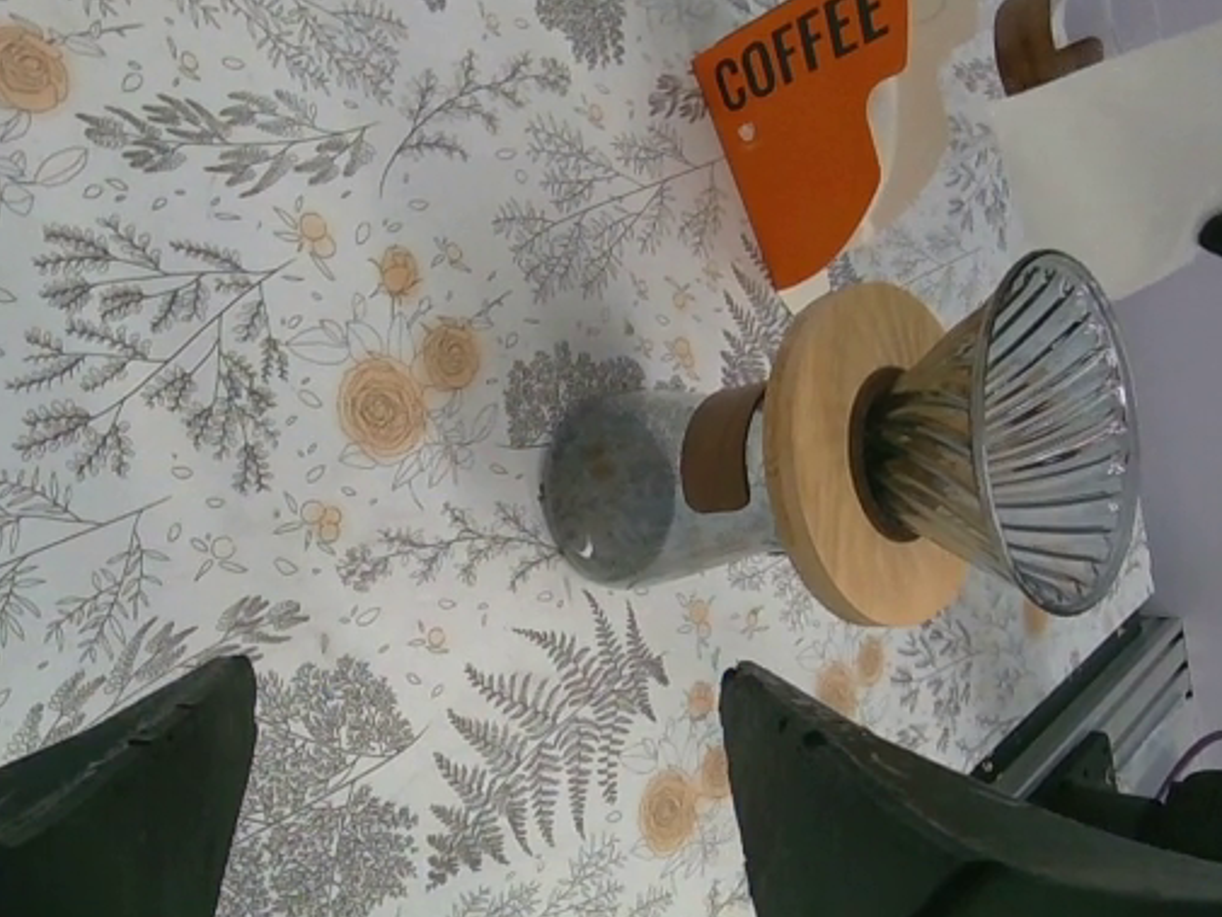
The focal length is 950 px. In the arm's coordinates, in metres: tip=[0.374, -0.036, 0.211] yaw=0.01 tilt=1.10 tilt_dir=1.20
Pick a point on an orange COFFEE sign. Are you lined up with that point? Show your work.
Orange COFFEE sign: pixel (804, 93)
Where the gripper would land if it went straight down: (129, 665)
Error right in the picture ≈ 0.272 m
Error up in the picture ≈ 0.269 m
Picture right, in the arm's axes = (cos(yaw), sin(yaw)) = (cos(0.01), sin(0.01)) = (1.000, 0.010)
Picture up, in the arm's axes = (-sin(yaw), cos(yaw)) = (-0.010, 1.000)
Move = error right · picture right + error up · picture up = 0.272 · (1.000, 0.010) + 0.269 · (-0.010, 1.000) = (0.269, 0.272) m
Goal = tip + move = (0.374, -0.036) + (0.269, 0.272) = (0.643, 0.236) m
Length of the move = √(0.269² + 0.272²) = 0.383 m
Lined up (within 0.02 m)? 0.383 ≥ 0.02, so no
